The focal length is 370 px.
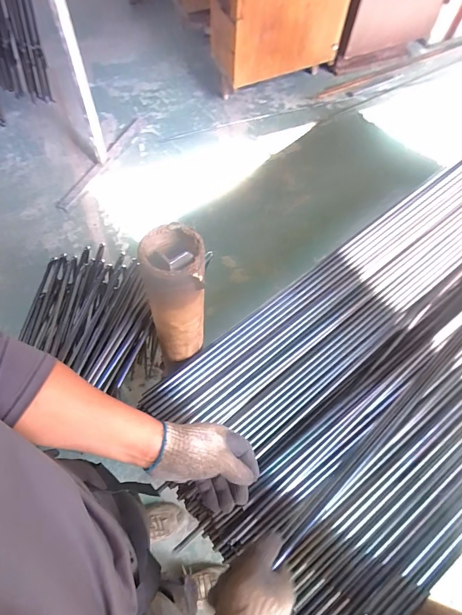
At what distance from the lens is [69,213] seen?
1900mm

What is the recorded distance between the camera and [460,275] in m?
0.87

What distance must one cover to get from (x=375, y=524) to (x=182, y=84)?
251.8cm

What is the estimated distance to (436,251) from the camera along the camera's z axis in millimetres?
880

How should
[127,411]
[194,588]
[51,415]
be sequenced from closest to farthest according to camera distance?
[51,415], [127,411], [194,588]

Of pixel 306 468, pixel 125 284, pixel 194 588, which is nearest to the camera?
pixel 306 468

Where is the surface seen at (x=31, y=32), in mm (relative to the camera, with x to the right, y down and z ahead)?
(-933, -1235, 1779)

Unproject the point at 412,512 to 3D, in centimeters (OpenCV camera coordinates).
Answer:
(29.8, 34.7, 60.4)

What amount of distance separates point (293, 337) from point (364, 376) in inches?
6.09

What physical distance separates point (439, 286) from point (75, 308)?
0.77m

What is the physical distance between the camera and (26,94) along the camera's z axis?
2.12 meters

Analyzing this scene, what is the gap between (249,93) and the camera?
2.34m

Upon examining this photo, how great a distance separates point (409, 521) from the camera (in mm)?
597

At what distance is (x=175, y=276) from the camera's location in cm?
46.0

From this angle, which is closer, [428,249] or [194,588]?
[428,249]

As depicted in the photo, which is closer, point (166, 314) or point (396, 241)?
point (166, 314)

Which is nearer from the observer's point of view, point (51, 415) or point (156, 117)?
point (51, 415)

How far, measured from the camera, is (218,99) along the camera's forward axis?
7.600ft

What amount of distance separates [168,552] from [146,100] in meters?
2.44

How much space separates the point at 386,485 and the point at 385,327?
306 mm

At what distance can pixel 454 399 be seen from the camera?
0.71 meters

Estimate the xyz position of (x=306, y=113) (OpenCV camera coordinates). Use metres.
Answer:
(0.405, -1.074, 2.340)

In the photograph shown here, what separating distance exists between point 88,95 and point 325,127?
4.174ft
